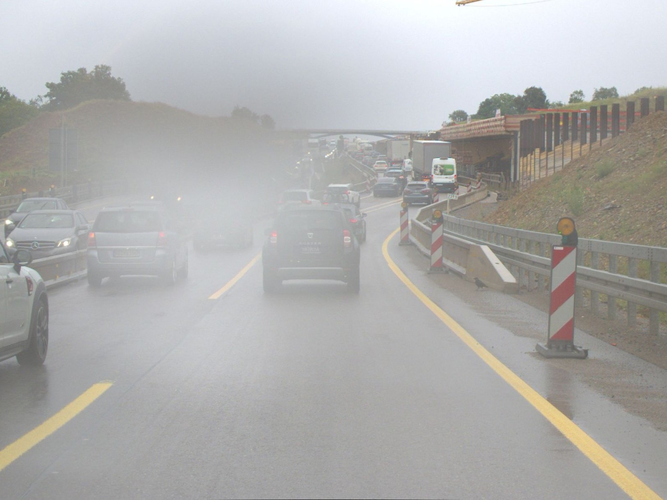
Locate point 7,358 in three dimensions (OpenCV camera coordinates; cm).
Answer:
(-245, 81, 1071)

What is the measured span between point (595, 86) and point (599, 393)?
3257 millimetres

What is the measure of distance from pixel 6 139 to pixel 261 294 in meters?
15.0

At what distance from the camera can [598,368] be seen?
1529 centimetres

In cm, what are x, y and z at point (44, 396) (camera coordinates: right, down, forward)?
(-219, 110, 1080)

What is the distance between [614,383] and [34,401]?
5.50 meters

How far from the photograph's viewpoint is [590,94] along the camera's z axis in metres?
15.3

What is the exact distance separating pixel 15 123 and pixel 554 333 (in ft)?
22.8

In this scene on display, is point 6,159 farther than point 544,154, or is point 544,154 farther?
point 544,154

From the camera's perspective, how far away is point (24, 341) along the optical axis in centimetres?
1078

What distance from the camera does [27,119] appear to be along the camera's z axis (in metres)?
10.8

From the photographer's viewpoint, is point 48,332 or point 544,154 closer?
point 48,332

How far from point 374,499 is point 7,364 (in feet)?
13.0

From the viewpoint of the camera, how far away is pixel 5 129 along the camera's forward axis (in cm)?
1080

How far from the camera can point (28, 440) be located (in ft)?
34.3

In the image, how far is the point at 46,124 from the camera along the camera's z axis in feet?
35.4

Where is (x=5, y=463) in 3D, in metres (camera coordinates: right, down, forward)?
(-2.04, 1.31, 8.85)

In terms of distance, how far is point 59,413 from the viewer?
1095cm

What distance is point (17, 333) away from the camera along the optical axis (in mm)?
10793

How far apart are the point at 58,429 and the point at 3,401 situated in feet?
1.63
